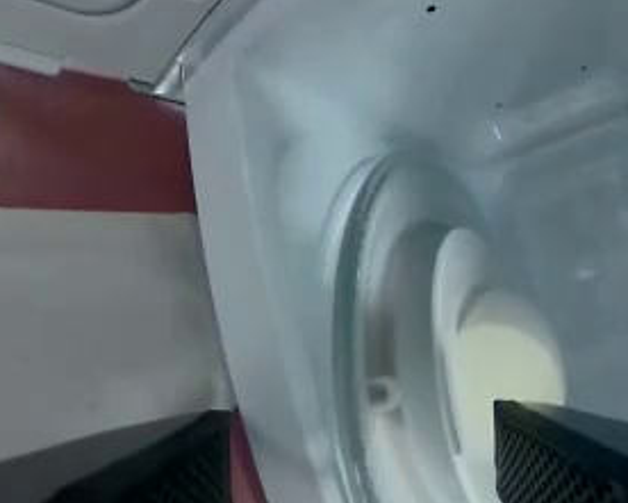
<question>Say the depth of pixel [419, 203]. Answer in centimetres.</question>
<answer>I'd say 16.6 cm.</answer>
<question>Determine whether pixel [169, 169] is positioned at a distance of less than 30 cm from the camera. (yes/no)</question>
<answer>Yes.</answer>
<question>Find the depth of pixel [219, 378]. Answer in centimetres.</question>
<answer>Approximately 12.0 cm.</answer>
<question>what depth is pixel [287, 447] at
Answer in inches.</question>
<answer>It's about 3.5 in away.</answer>
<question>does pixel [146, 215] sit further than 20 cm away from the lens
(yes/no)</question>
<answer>No.</answer>
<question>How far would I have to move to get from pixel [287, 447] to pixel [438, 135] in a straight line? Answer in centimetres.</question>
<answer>Around 20.1 cm.</answer>
